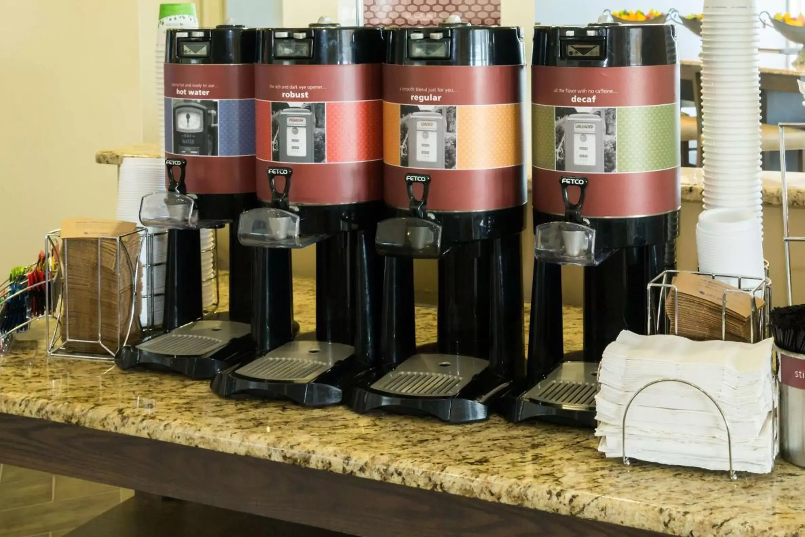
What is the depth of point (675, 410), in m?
1.147
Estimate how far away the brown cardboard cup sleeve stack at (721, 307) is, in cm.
127.3
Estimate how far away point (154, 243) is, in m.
1.717
